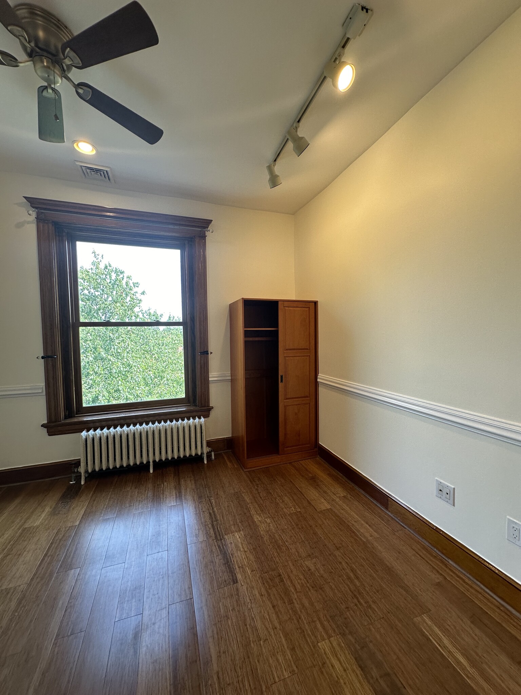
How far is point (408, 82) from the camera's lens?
4.97 ft

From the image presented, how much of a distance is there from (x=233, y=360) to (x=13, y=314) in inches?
80.8

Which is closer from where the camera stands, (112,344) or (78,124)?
(78,124)

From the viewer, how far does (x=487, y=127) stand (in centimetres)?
131

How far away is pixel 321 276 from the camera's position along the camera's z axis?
2725 mm

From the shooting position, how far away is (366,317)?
214 centimetres

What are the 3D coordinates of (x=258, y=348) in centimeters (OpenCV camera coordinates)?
(-3, 1, 308)

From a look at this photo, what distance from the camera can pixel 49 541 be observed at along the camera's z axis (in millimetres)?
1730

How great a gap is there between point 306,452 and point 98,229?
3113 mm

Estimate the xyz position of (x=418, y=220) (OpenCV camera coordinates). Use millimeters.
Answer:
(1013, -813, 1673)

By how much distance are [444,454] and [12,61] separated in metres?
2.96

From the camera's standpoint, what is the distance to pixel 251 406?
310 cm

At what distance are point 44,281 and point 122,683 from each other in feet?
9.07

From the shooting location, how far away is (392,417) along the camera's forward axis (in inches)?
76.0

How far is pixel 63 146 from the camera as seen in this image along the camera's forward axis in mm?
1970

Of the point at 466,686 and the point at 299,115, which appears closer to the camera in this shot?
the point at 466,686

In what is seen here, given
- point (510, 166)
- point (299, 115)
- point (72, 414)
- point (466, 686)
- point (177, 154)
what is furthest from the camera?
point (72, 414)

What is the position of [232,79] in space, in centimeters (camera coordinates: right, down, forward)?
(-16, -152, 148)

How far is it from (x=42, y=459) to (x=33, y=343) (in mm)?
1092

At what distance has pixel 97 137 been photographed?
189 centimetres

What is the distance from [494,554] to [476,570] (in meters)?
0.15

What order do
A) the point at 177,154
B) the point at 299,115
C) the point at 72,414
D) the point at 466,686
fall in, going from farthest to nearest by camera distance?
the point at 72,414
the point at 177,154
the point at 299,115
the point at 466,686

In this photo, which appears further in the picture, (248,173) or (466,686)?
(248,173)
